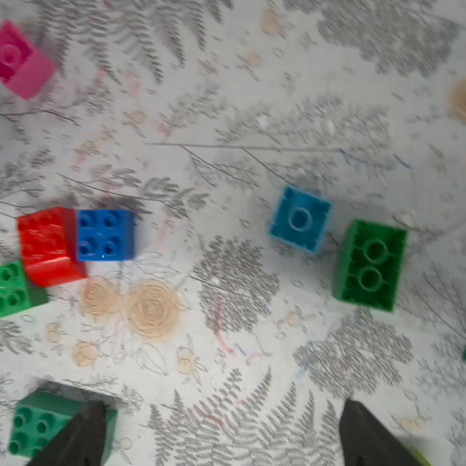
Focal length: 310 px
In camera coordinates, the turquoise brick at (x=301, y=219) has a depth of seven inches.
